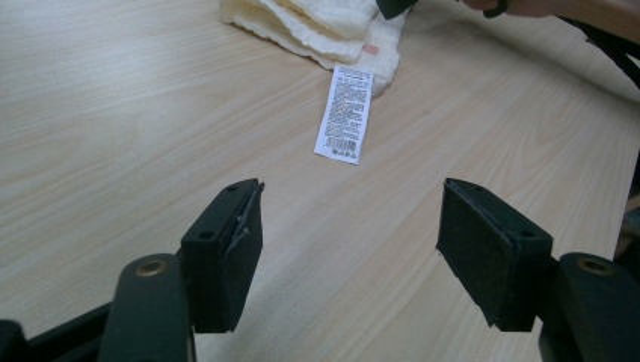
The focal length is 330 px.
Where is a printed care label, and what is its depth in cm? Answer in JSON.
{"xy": [343, 127], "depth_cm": 21.6}
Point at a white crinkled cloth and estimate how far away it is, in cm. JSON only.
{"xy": [337, 32], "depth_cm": 27.8}
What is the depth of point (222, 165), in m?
0.182
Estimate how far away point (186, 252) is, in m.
0.068
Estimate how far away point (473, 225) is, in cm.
8.2
